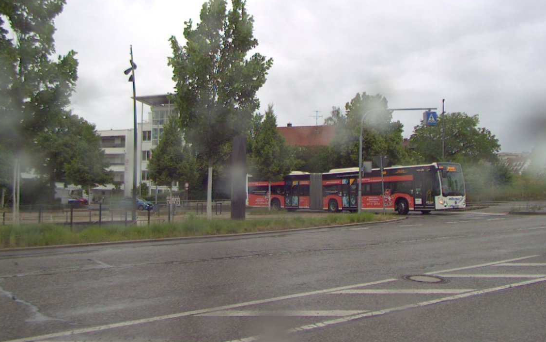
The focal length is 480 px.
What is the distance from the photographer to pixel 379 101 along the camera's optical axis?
52.3 meters

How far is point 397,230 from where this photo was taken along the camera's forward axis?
1516 centimetres

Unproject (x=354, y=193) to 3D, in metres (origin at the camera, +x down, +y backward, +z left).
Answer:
(1.50, -33.31, -5.47)

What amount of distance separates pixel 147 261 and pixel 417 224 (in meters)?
11.4

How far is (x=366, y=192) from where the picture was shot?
32449 millimetres

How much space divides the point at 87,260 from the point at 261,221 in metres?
8.61

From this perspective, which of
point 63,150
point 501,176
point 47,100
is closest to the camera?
point 47,100

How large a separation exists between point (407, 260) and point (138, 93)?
6970 centimetres

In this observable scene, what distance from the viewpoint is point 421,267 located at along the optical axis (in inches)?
338

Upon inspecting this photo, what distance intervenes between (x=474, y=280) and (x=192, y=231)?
310 inches

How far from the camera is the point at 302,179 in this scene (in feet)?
122

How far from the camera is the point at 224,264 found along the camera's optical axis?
8.40 m

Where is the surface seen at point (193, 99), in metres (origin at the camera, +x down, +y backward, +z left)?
(-2.32, -15.90, 2.70)

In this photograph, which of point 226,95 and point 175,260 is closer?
point 175,260

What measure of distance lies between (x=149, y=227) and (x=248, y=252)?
477 centimetres

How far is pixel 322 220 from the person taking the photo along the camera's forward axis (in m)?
18.1

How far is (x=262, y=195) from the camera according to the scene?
39.7 m

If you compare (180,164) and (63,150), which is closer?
(180,164)

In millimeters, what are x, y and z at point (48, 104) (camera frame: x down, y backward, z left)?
(-1641, -11762, 5779)

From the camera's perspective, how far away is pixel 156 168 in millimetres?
37328

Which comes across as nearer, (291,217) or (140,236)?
(140,236)

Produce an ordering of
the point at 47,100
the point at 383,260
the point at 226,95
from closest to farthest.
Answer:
the point at 383,260 < the point at 47,100 < the point at 226,95

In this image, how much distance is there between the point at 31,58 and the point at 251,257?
299 inches
